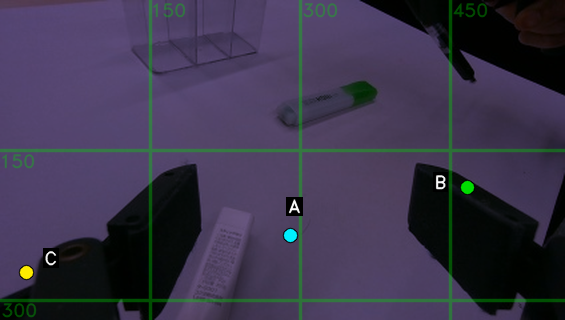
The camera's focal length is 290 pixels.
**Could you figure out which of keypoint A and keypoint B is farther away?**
keypoint A

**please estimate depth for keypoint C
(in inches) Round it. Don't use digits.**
five inches

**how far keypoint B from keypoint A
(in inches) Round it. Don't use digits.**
five inches

